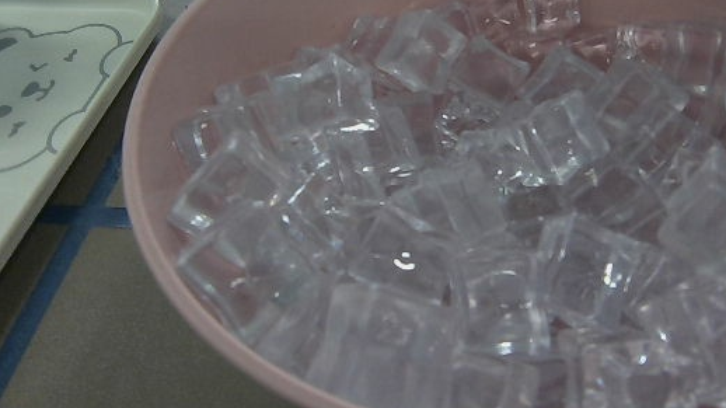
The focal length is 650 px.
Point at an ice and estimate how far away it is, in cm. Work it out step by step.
Location: (383, 359)
Edge pixels: (324, 332), (450, 370)
Span in pixels = sqrt((450 - 324)^2 + (370 - 332)^2) = 132 px
Real span ≈ 2.9 cm
Depth = focal length * real span / span in pixels = 650 * 2.9 / 132 = 14.3 cm
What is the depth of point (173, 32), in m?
0.20
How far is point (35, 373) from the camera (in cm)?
22.1
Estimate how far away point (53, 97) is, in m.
0.32
